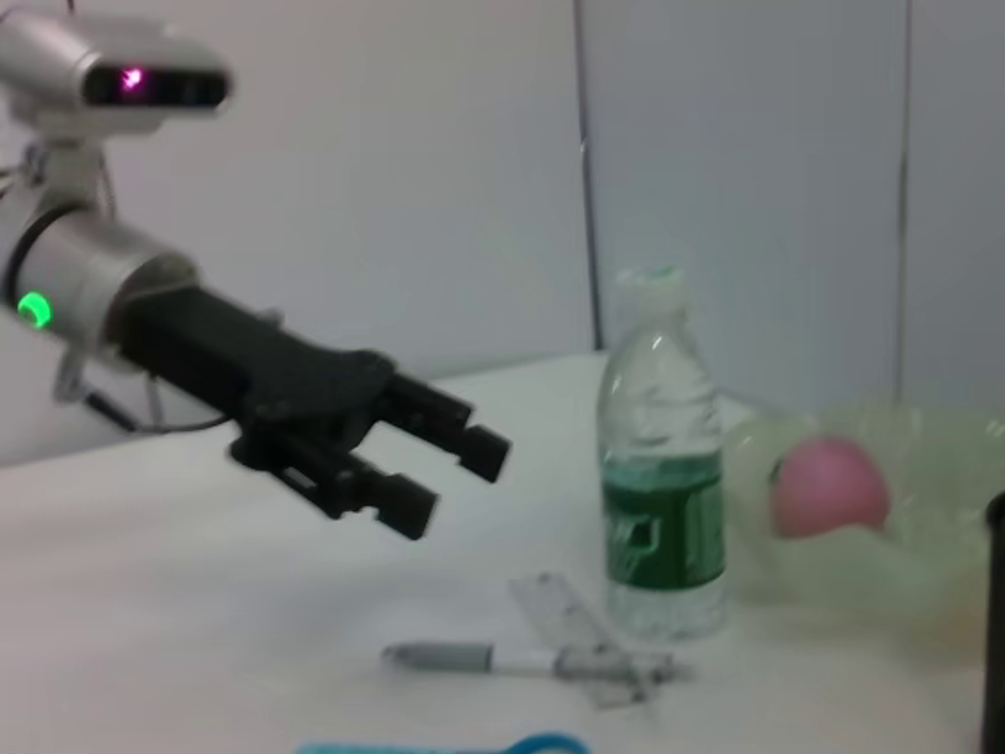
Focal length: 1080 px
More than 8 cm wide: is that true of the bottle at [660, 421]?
No

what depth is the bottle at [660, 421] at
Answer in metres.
Around 0.492 m

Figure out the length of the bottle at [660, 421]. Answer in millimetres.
Around 178 mm

